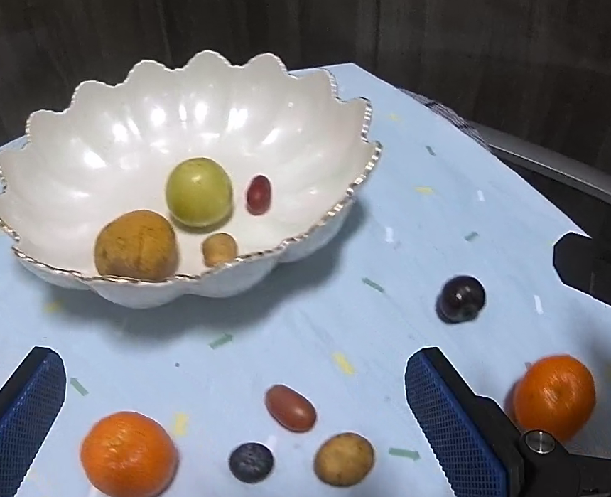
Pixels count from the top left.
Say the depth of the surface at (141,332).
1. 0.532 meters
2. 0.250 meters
2
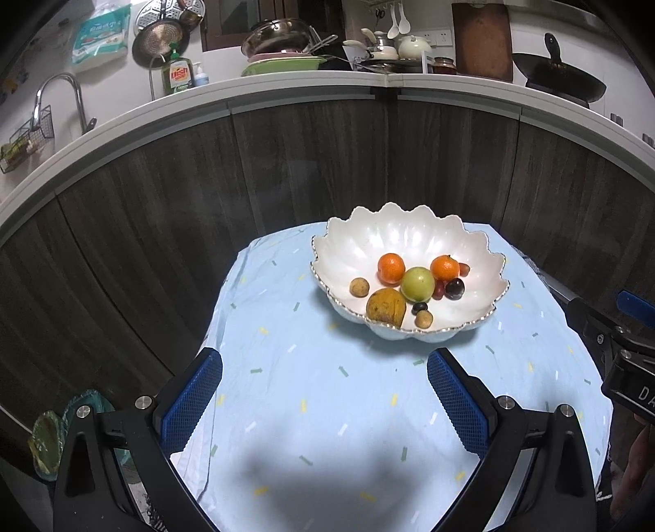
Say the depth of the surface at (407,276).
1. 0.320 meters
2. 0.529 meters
1
